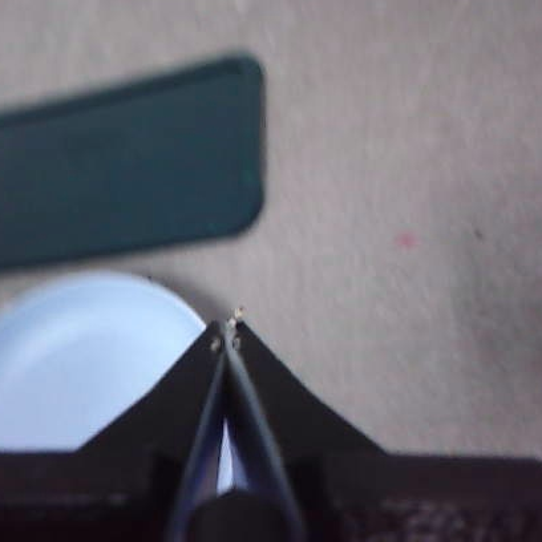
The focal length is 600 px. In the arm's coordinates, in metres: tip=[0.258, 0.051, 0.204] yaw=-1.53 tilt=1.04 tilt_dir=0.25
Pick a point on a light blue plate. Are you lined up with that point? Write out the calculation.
Light blue plate: pixel (61, 361)
Where the gripper would land if it went straight down: (358, 512)
Gap right in the image ~ -0.175 m
Gap up in the image ~ 0.095 m
Image right, in the arm's axes = (cos(yaw), sin(yaw)) = (cos(-1.53), sin(-1.53)) = (0.041, -0.999)
Image up, in the arm's axes = (-sin(yaw), cos(yaw)) = (0.999, 0.041)
Move = gap right * image right + gap up * image up = -0.175 * (0.041, -0.999) + 0.095 * (0.999, 0.041) = (0.088, 0.179) m
New position = tip + move = (0.258, 0.051) + (0.088, 0.179) = (0.346, 0.230) m
Length of the move = sqrt(0.088**2 + 0.179**2) = 0.199 m
Lined up (within 0.02 m)? 0.199 >= 0.02, so no
